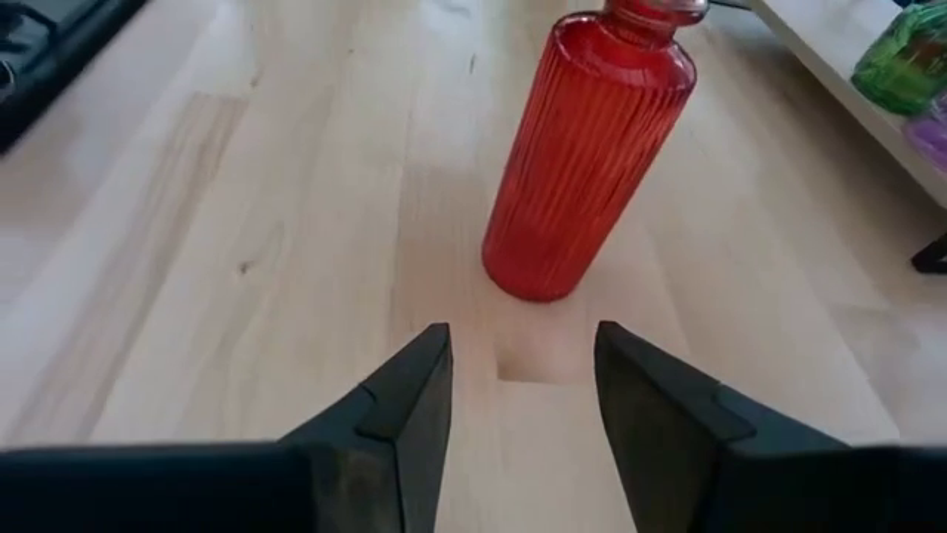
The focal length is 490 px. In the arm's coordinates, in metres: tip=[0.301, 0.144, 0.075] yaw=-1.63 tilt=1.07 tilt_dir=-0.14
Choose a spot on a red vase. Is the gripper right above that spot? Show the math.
Red vase: pixel (616, 74)
Where the gripper would land: (469, 472)
Error right in the image ≈ 0.031 m
Error up in the image ≈ 0.088 m
Image right, in the arm's axes = (cos(yaw), sin(yaw)) = (cos(-1.63), sin(-1.63)) = (-0.059, -0.998)
Image up, in the arm's axes = (-sin(yaw), cos(yaw)) = (0.998, -0.059)
Move = error right × image right + error up × image up = 0.031 × (-0.059, -0.998) + 0.088 × (0.998, -0.059) = (0.086, -0.036) m
New position = tip + move = (0.301, 0.144) + (0.086, -0.036) = (0.387, 0.108) m
Length of the move = √(0.086² + (-0.036)²) = 0.093 m
Lined up (within 0.02 m)? 0.093 ≥ 0.02, so no
